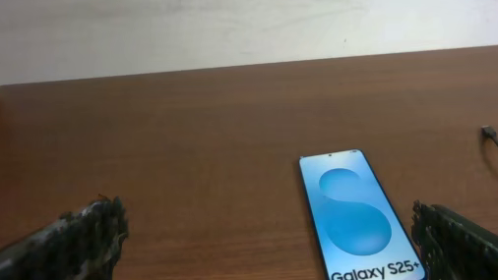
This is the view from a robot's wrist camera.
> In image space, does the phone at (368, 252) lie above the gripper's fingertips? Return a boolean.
False.
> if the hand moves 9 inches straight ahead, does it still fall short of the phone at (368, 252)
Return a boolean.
false
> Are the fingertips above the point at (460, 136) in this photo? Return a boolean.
False.
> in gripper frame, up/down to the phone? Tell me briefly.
A correction of 5.8 inches down.
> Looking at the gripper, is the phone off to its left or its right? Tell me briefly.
Pretty sure it's right.
